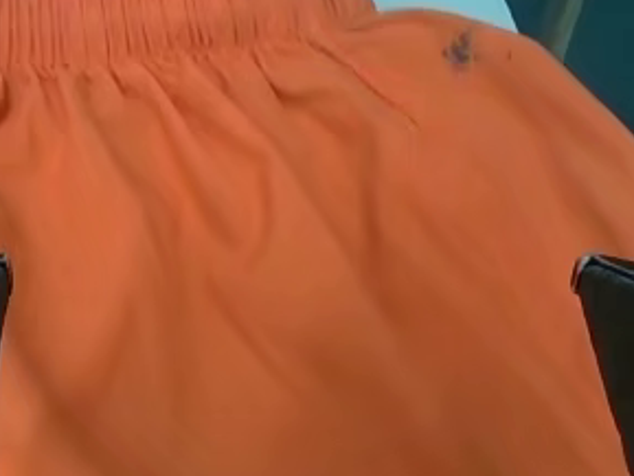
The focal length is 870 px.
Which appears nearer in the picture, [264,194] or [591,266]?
[591,266]

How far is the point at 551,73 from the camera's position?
21.5 centimetres

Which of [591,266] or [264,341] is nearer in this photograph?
[591,266]

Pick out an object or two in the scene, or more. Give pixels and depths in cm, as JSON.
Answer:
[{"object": "shorts", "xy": [235, 132], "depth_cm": 21.3}]

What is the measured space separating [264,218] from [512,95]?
0.066m

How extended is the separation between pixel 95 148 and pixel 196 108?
0.089ft

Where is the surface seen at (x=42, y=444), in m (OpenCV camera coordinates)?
(-0.054, 0.040, 0.165)

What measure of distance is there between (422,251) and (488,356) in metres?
0.028

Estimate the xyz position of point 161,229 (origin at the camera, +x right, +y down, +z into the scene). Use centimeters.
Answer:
(-3.6, -0.2, 19.7)

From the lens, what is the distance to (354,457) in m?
0.170

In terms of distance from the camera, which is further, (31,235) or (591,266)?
(31,235)

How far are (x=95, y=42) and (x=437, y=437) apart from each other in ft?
0.450

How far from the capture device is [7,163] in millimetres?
207

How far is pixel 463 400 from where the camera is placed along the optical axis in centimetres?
17.7

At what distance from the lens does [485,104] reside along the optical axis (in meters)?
0.211

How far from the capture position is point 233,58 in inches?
9.02

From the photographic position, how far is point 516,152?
0.670ft

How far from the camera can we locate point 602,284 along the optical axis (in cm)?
10.6
